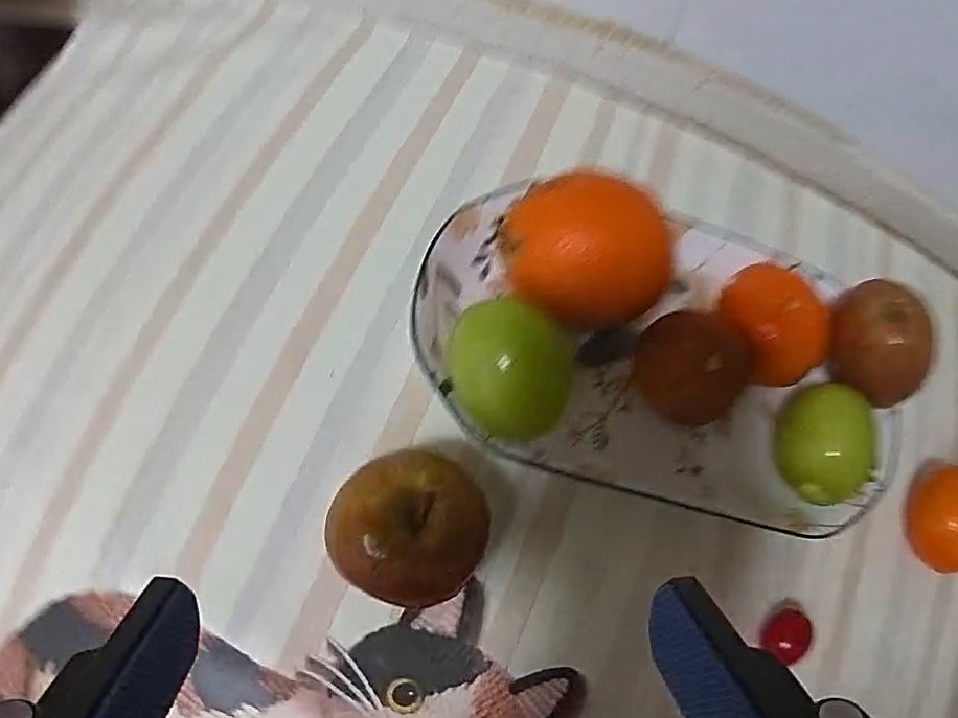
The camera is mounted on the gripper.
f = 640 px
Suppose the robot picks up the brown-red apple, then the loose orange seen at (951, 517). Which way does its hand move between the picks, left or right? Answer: right
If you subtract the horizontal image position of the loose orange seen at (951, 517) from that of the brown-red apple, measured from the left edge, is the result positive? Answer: no
